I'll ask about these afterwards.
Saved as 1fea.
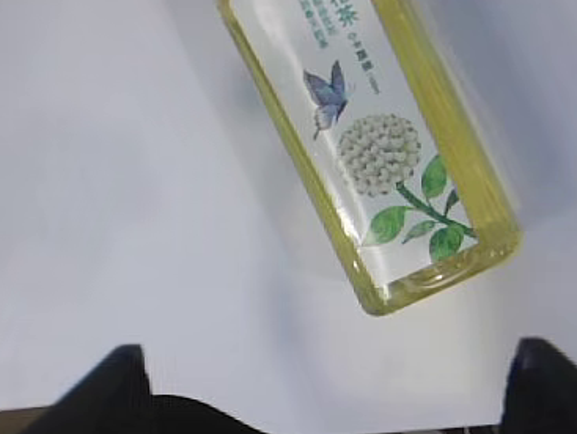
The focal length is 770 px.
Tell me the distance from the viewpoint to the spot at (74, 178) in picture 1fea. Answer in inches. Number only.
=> 13.2
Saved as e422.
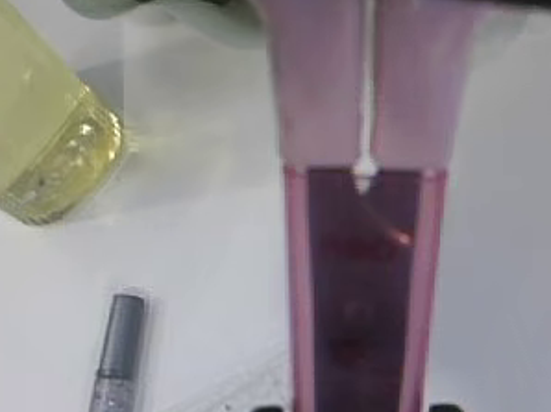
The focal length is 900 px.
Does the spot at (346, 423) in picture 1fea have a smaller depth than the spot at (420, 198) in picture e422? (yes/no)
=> no
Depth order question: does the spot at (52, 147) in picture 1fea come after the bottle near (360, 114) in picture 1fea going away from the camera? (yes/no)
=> yes
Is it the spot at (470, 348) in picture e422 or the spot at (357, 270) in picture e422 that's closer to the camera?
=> spot at (357, 270) in picture e422
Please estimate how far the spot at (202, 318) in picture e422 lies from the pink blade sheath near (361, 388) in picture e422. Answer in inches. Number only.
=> 10.2
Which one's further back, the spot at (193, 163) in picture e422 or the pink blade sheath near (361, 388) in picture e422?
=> spot at (193, 163) in picture e422
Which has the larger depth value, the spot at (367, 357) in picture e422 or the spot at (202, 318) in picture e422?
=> spot at (202, 318) in picture e422
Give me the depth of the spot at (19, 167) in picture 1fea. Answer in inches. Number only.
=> 13.4
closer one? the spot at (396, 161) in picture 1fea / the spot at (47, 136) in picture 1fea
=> spot at (396, 161) in picture 1fea
